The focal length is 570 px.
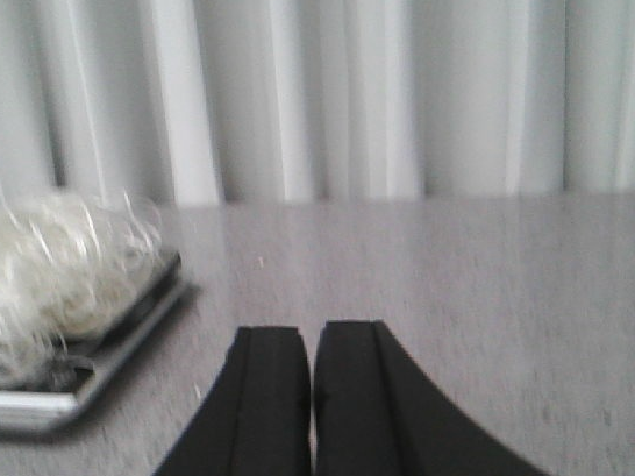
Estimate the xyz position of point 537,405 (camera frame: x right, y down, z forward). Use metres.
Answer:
(0.118, 0.090, 0.319)

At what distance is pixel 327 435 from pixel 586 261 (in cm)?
47.6

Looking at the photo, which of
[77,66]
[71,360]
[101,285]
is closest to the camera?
[71,360]

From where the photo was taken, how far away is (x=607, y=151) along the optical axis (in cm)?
68.3

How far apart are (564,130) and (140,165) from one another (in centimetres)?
53.8

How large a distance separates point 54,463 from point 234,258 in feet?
0.937

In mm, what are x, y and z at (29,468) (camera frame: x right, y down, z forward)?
(-147, 117, 296)

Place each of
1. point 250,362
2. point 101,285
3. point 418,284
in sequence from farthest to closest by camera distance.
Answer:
point 418,284
point 101,285
point 250,362

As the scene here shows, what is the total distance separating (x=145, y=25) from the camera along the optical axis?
2.328 feet

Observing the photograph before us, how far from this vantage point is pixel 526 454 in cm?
28.5

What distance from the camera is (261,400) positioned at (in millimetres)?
85

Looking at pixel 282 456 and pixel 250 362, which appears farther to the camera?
pixel 250 362

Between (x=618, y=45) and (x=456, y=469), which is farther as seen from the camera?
(x=618, y=45)

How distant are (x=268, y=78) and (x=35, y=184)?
353mm

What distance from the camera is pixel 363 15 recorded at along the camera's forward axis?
67.0 cm

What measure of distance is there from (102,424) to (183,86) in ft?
1.577

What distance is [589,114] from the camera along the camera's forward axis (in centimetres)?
67.5

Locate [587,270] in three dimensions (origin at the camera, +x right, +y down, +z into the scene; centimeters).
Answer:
(22.0, 2.6, 48.0)

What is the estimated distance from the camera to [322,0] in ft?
2.210

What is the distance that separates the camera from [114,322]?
0.369 metres

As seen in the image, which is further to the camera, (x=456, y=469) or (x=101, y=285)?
(x=101, y=285)

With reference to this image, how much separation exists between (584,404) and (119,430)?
25.2 centimetres

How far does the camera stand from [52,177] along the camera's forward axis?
77.4 centimetres
